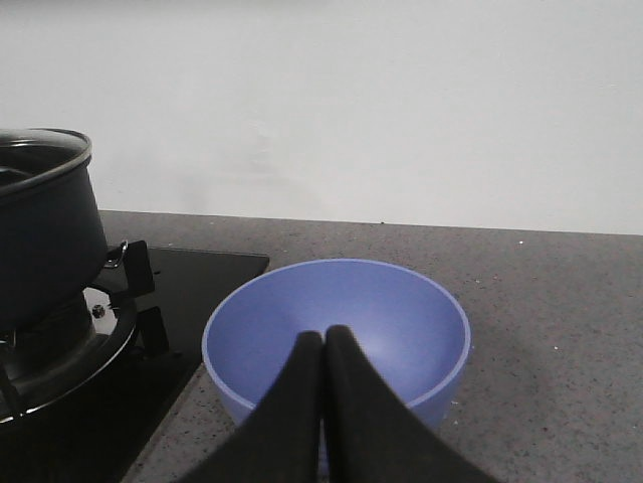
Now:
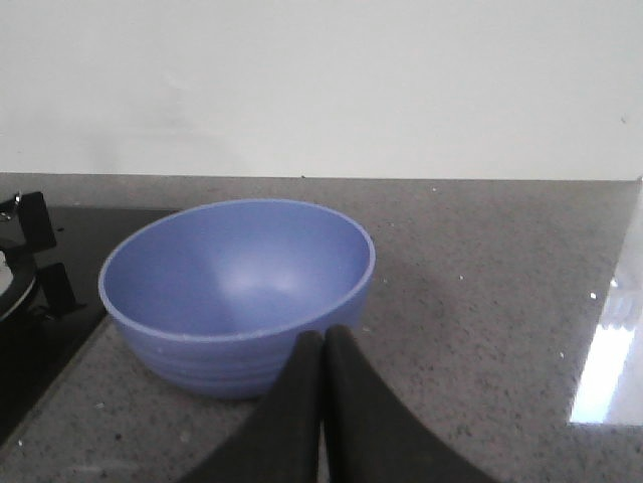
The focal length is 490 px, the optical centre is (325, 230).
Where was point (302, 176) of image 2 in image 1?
[382, 222]
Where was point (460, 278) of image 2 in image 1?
[554, 348]
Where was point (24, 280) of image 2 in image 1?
[127, 326]
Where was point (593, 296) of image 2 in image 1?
out of view
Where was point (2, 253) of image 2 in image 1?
[107, 295]
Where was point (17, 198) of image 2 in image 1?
[124, 247]
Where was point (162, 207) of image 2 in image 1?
[249, 252]
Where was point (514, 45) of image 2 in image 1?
[612, 97]
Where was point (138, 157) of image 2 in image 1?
[225, 199]
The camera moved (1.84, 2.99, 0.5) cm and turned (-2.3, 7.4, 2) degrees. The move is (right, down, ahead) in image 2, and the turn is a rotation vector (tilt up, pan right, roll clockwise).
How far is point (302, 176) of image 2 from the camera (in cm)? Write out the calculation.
Same point in image 1: (382, 222)
Lens distortion: small
Without the rotation = (382, 222) rotated by (2.3, -7.4, -2) degrees = (318, 202)
Shift in y = 202 − 176 = 26 px
Pixels from centre = 202 − 230 = -28 px
Depth = (focal length × move down − pixels from centre × move ahead) / shift = (490 × 2.99 − (-28) × 0.5) / 26 = (1465.1 − (-14)) / 26 = 1479.1 / 26 = 56.9 cm
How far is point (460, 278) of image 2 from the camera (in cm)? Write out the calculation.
Same point in image 1: (554, 348)
Lens distortion: small
Without the rotation = (554, 348) rotated by (2.3, -7.4, -2) degrees = (483, 316)
Shift in y = 316 − 278 = 38 px
Pixels from centre = 316 − 230 = 86 px
Depth = (focal length × move down − pixels from centre × move ahead) / shift = (490 × 2.99 − 86 × 0.5) / 38 = (1465.1 − 43) / 38 = 1422.1 / 38 = 37.4 cm
